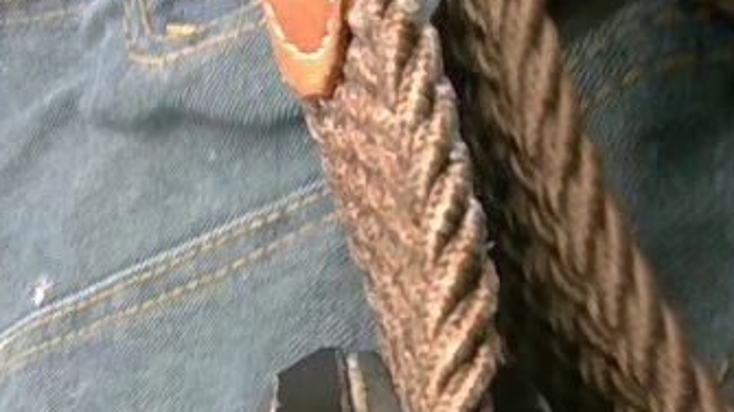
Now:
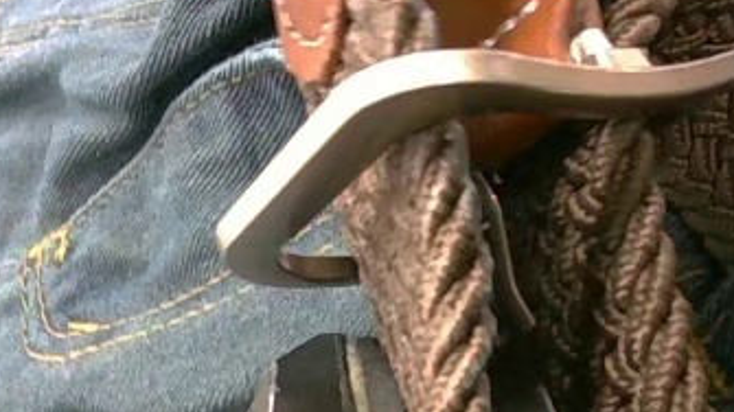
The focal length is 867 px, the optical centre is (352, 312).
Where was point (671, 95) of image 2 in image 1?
moved
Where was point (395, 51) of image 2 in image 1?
on the gripper
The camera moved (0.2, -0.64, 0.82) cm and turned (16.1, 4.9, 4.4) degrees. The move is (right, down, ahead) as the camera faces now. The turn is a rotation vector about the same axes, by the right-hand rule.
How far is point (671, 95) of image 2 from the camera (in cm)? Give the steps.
Same point in image 1: it moved, so can't triangulate
Depth by eye ≈ 7.3 cm
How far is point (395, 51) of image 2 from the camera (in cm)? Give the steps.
Same point in image 1: it moves with the camera, so can't triangulate
Depth by eye ≈ 6.7 cm
